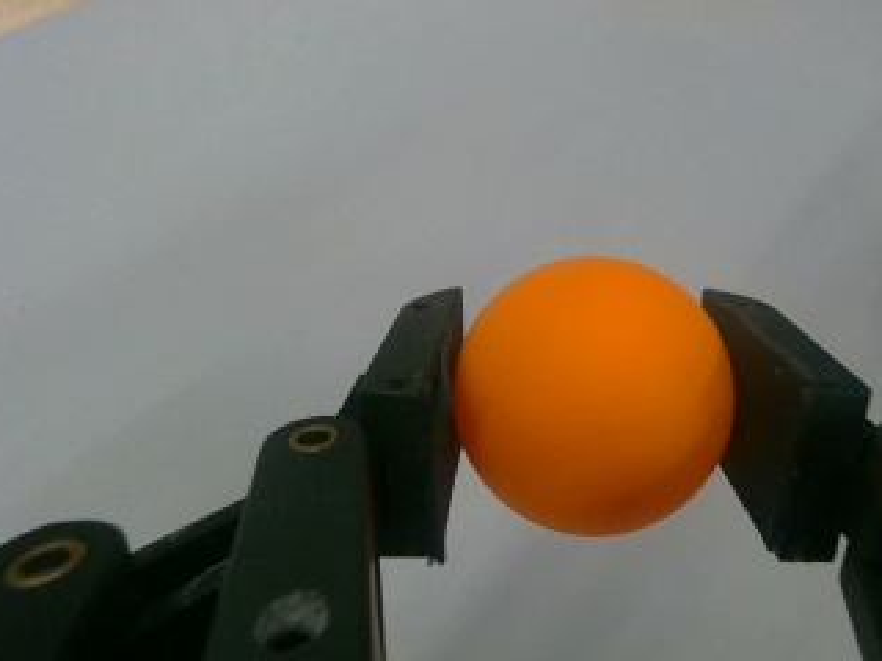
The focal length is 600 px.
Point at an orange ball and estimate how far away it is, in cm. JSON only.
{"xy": [591, 389], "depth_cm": 7.6}
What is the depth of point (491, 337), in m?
0.084
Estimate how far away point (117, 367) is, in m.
0.184
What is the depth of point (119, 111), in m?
0.230
